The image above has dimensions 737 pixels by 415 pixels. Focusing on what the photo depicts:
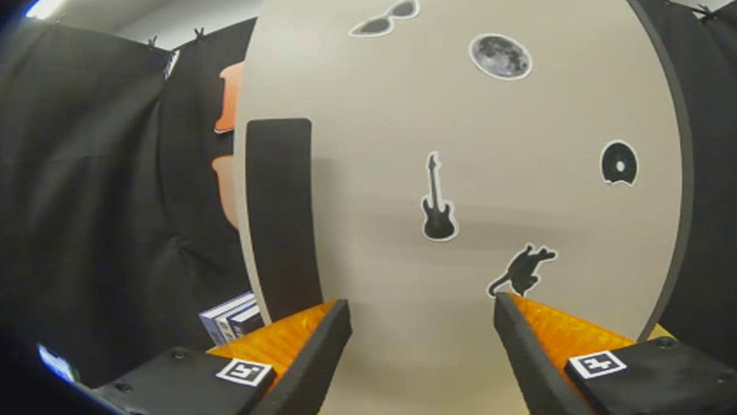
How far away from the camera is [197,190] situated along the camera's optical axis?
871mm

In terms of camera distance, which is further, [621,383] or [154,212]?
[154,212]

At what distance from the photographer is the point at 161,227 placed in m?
0.85

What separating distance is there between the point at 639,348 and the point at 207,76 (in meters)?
1.19

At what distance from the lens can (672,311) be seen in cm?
53.4

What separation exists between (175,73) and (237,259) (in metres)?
0.81

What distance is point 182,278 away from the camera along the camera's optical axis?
82.6 cm

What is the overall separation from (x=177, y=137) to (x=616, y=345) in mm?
1117

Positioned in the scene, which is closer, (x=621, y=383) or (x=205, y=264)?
(x=621, y=383)

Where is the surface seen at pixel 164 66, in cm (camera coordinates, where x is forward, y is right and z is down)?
(95.1, -83.2, -60.4)

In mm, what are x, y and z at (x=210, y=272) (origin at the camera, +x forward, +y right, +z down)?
(865, -478, 223)

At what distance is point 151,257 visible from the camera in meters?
0.82

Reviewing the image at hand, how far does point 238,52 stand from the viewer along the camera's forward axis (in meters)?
0.93

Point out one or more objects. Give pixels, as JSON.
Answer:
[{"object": "box", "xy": [238, 322]}, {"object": "cabinet door", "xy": [470, 170]}]

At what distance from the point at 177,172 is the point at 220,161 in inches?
6.74

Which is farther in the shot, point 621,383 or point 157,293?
point 157,293

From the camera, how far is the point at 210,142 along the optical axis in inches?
34.40

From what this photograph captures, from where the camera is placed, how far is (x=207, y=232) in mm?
869
